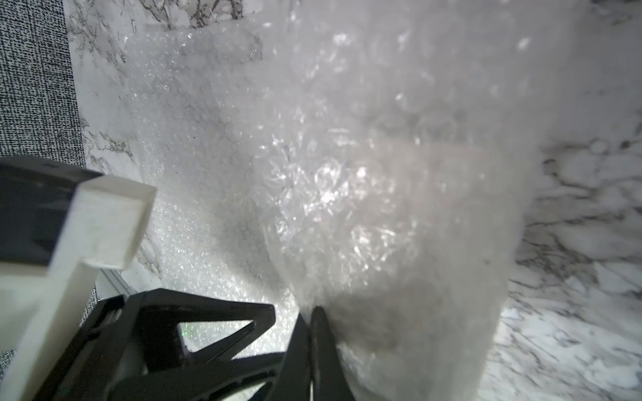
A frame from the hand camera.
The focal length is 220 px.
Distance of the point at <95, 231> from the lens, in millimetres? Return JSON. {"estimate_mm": 78}
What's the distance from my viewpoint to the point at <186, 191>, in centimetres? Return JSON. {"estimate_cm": 22.1}
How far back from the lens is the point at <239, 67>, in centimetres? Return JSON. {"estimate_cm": 15.7}
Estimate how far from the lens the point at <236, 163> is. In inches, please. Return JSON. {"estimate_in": 6.9}
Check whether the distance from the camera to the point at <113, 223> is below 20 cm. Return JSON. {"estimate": true}
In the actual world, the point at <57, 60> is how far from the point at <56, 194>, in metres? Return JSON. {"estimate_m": 0.450}
